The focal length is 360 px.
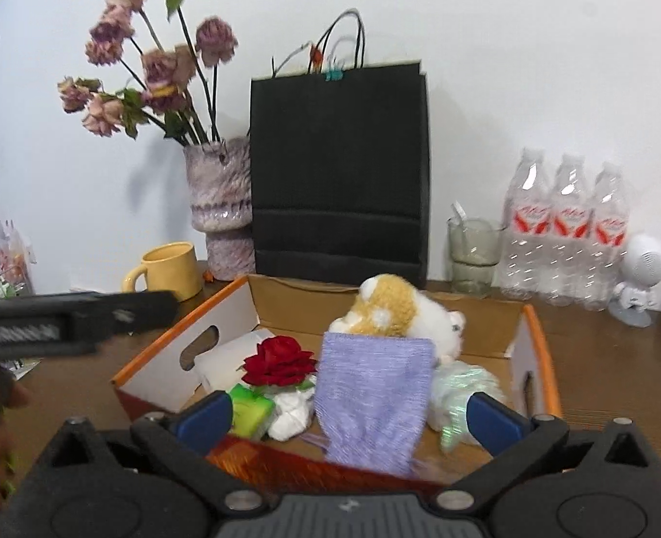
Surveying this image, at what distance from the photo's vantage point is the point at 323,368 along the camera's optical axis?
0.297 metres

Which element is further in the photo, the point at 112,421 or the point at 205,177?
the point at 205,177

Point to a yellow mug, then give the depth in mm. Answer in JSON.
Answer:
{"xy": [168, 270], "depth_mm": 533}

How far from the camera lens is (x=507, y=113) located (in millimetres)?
455

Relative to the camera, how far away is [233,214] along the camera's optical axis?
568 millimetres

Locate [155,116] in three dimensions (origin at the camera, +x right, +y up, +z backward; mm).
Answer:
(-308, 275, -542)

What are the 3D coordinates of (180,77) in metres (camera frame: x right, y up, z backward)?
(-0.212, 0.273, -0.424)

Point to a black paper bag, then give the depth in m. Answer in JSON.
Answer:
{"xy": [338, 172], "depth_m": 0.475}

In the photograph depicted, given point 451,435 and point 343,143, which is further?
point 343,143

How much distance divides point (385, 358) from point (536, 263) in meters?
0.320

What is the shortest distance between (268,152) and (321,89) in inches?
4.64

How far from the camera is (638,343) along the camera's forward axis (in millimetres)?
355

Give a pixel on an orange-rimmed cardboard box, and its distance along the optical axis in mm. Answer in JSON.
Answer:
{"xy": [538, 342], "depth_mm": 268}

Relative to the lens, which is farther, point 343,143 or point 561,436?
point 343,143

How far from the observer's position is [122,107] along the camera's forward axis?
18.49 inches

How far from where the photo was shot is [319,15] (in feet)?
1.634

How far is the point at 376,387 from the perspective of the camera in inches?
10.92

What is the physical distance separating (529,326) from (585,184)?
0.278m

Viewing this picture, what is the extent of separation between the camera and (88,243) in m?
0.961

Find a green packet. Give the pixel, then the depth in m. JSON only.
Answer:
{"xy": [249, 408], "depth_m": 0.267}

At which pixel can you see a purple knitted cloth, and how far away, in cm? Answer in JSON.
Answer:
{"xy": [374, 396], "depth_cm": 26.9}

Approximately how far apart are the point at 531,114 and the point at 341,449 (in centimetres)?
50.7

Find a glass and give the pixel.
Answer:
[473,255]
